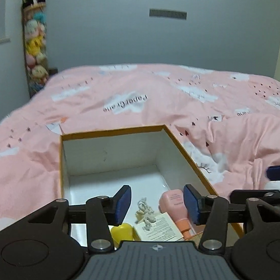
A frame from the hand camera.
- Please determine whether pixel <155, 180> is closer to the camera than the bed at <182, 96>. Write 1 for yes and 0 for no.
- 1
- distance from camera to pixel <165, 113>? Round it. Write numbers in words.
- sixty-four centimetres
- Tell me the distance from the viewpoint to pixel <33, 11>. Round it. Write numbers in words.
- one hundred forty-one centimetres
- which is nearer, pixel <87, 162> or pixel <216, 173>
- pixel <87, 162>
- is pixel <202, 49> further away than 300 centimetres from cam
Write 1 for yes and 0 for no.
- 0
